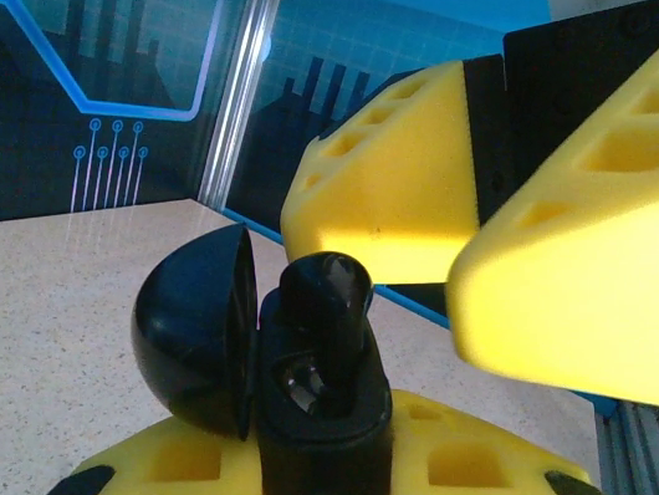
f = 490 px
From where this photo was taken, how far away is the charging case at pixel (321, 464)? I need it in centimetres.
roughly 6.4cm
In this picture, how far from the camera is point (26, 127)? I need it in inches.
roughly 22.1in
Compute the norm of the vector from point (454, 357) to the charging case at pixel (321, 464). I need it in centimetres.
roughly 59.2cm
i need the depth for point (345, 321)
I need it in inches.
roughly 2.9in
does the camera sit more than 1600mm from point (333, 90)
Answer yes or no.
no
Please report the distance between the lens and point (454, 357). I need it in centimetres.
roughly 62.3cm
